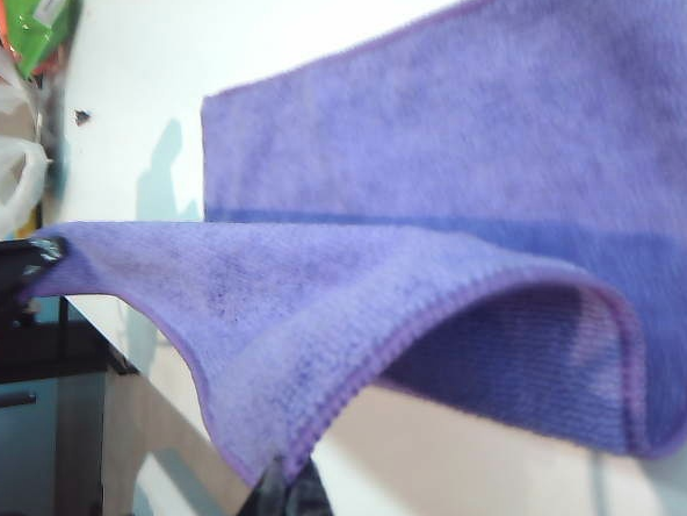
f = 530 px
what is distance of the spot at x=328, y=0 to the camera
0.256 metres.
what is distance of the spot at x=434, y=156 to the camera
0.202 metres.
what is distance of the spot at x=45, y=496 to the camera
2.922 metres.
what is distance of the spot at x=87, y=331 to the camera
2.705 metres.
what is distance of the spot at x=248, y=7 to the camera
0.319 metres.
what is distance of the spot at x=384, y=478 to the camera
0.227 metres.
